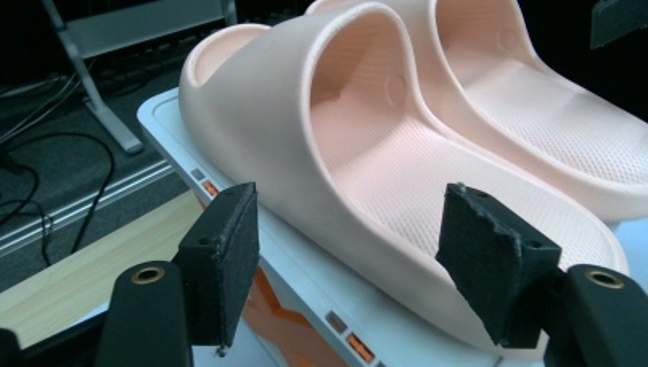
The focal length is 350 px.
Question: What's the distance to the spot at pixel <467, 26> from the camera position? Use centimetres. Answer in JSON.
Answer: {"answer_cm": 25}

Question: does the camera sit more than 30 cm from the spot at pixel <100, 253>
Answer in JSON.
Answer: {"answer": true}

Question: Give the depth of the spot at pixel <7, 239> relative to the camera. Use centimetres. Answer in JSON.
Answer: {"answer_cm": 114}

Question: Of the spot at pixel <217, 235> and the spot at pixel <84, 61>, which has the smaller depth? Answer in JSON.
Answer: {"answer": "spot at pixel <217, 235>"}

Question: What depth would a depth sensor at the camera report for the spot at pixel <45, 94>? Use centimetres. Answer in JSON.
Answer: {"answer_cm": 167}

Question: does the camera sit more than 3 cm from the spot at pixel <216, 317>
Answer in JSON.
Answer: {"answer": true}

